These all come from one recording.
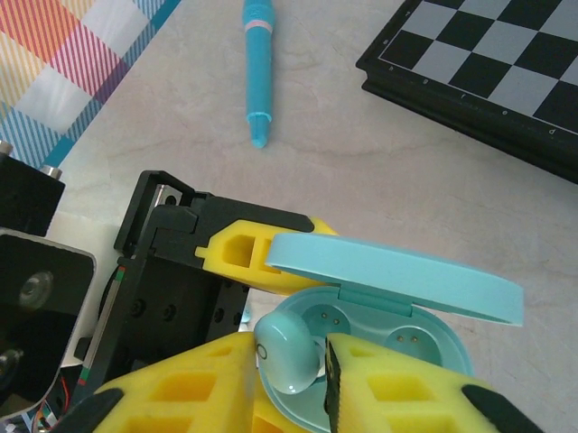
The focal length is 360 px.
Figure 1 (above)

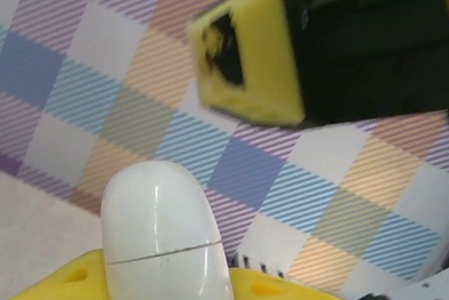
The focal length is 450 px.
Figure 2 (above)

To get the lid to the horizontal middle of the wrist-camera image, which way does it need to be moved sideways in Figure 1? left
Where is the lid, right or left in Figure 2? left
